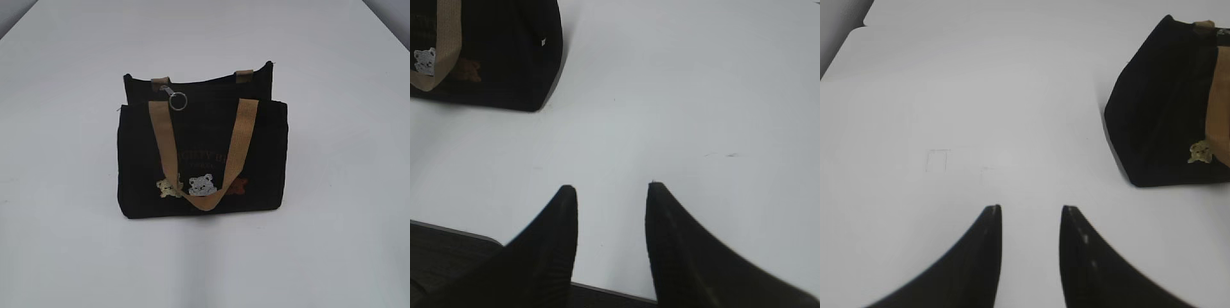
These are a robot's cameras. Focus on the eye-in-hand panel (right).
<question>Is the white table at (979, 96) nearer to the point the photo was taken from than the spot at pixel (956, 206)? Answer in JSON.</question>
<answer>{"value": false}</answer>
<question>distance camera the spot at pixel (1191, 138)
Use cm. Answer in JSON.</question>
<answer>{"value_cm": 35.5}</answer>
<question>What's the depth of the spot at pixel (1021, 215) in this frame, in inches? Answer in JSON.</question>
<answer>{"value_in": 15.0}</answer>
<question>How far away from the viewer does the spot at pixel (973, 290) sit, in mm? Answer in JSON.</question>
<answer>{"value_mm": 69}</answer>
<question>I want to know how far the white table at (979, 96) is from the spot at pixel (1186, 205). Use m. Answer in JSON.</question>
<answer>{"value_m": 0.347}</answer>
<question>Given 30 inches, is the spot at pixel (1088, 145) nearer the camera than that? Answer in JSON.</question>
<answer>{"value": true}</answer>
